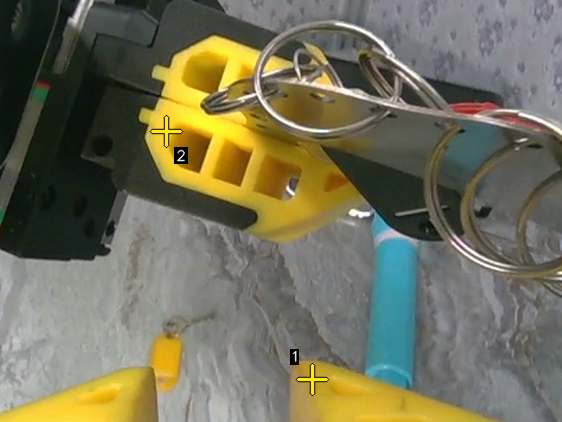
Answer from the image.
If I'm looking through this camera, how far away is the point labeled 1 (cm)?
8.4 cm.

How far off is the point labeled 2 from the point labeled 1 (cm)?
7.4 cm.

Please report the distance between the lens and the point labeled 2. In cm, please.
13.3 cm.

